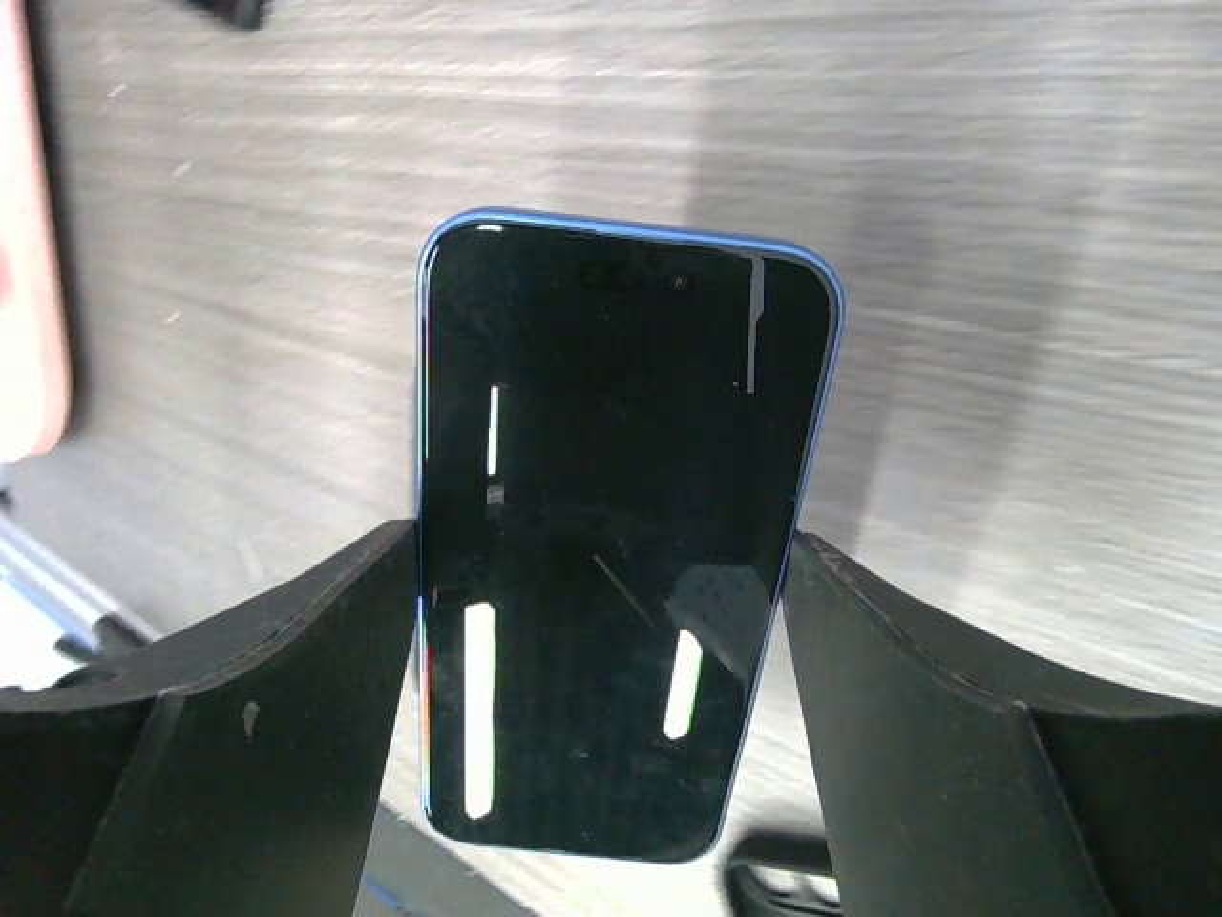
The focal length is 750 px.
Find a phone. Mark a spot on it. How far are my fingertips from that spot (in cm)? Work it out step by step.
Where the fingertips would meet: pixel (599, 548), depth ≈ 14.9 cm
Phone: pixel (627, 421), depth ≈ 13.3 cm
Ahead = object depth − fingertip depth = 13.3 − 14.9 = -1.6 cm
Right of the fingertips ≈ 0.5 cm
Down from the fingertips ≈ -2.4 cm
Distance = √(ahead² + right² + down²) = √((-1.6)² + 0.5² + (-2.4)²) = 2.9 cm
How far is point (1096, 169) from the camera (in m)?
0.147
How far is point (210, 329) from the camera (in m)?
0.340
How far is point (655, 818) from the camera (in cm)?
16.3
